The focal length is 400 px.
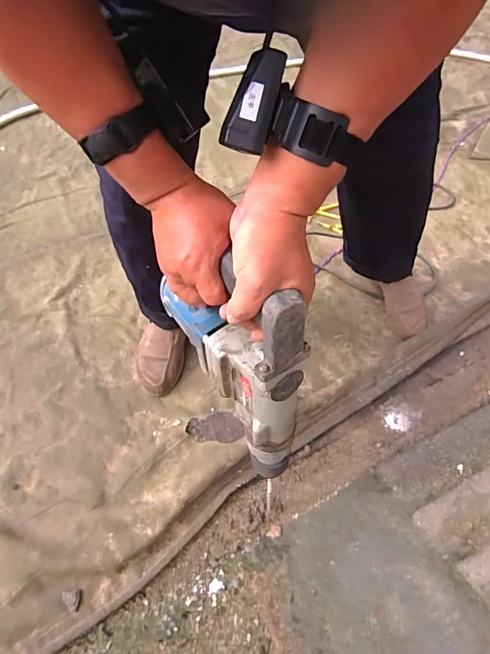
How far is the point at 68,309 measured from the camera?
2.984 feet

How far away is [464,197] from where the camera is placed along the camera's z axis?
1.250 meters

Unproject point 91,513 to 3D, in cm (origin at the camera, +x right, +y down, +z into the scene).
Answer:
(-26.8, 32.5, 69.8)

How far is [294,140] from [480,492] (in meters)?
0.692

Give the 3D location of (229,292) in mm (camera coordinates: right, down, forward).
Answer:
(-15, -34, 395)

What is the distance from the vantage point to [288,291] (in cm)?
33.6

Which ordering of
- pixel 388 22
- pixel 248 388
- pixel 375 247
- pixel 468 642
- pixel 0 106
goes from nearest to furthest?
pixel 388 22 → pixel 248 388 → pixel 468 642 → pixel 375 247 → pixel 0 106

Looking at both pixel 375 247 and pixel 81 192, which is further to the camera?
pixel 81 192

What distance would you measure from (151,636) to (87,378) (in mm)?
482

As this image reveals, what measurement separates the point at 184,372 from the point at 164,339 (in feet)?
0.283

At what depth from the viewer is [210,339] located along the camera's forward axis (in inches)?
17.35

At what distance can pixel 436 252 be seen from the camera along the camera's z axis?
3.673 ft

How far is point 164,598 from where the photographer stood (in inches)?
26.01

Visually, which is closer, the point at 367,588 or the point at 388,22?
the point at 388,22

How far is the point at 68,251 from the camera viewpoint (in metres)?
1.070

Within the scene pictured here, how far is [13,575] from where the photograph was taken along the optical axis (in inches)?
25.42

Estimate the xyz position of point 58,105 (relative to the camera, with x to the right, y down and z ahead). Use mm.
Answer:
(-142, -168, 303)

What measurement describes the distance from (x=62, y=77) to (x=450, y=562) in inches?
31.02

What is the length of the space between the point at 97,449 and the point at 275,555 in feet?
1.258

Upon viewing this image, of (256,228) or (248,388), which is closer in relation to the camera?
(256,228)

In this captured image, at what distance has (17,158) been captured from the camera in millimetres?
1217

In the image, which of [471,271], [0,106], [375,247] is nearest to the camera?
[375,247]

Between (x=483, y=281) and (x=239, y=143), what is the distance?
99.7 centimetres
